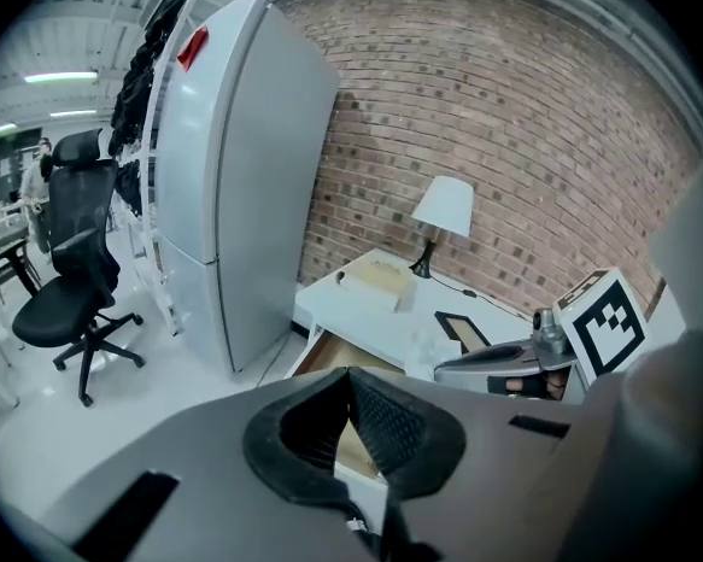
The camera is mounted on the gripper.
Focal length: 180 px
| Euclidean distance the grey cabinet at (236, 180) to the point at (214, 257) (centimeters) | 24.9 |
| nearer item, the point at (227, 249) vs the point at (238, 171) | point at (238, 171) |
